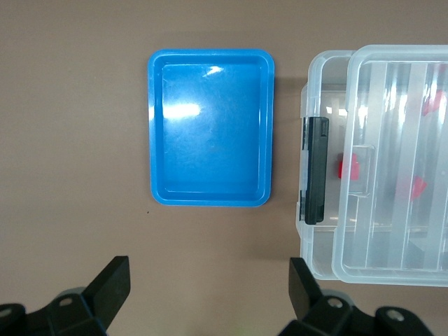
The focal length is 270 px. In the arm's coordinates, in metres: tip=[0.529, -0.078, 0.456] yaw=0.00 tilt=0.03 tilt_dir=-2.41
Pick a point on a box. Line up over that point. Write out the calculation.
Box: pixel (319, 267)
Spot straight below the gripper: (227, 175)
Error right in the picture: about 0.170 m
Error up in the picture: about -0.153 m
Picture right, in the arm's axes = (cos(yaw), sin(yaw)) = (cos(0.00), sin(0.00)) = (1.000, 0.000)
Picture up, in the arm's axes = (-sin(yaw), cos(yaw)) = (0.000, 1.000)
Move = error right * picture right + error up * picture up = 0.170 * (1.000, 0.000) + (-0.153) * (0.000, 1.000) = (0.170, -0.153) m
New position = tip + move = (0.529, -0.078) + (0.170, -0.153) = (0.699, -0.231) m
Length of the move = sqrt(0.170^2 + (-0.153)^2) = 0.229 m
Lined up already (within 0.02 m)? 0.229 >= 0.02, so no
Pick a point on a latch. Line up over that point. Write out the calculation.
Latch: pixel (314, 171)
Spot straight below the gripper: (227, 175)
Error right in the picture: about 0.147 m
Error up in the picture: about 0.028 m
Picture right, in the arm's axes = (cos(yaw), sin(yaw)) = (cos(0.00), sin(0.00)) = (1.000, 0.000)
Picture up, in the arm's axes = (-sin(yaw), cos(yaw)) = (0.000, 1.000)
Move = error right * picture right + error up * picture up = 0.147 * (1.000, 0.000) + 0.028 * (0.000, 1.000) = (0.147, 0.028) m
New position = tip + move = (0.529, -0.078) + (0.147, 0.028) = (0.676, -0.050) m
Length of the move = sqrt(0.147^2 + 0.028^2) = 0.150 m
Lined up already (within 0.02 m)? 0.150 >= 0.02, so no
